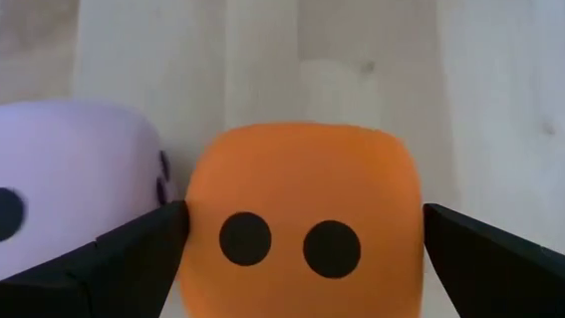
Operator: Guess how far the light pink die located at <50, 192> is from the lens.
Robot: 96 millimeters
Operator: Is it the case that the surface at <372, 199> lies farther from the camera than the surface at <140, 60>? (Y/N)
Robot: N
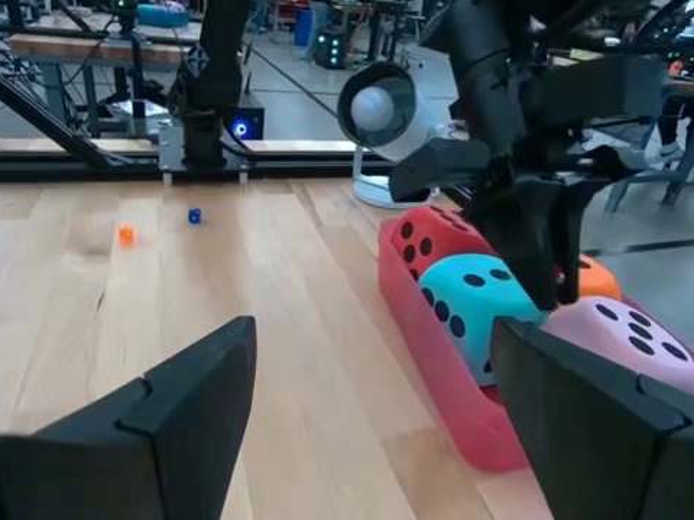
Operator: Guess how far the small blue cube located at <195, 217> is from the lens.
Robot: 561 millimeters
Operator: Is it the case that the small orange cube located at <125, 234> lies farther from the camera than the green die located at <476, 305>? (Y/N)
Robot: Y
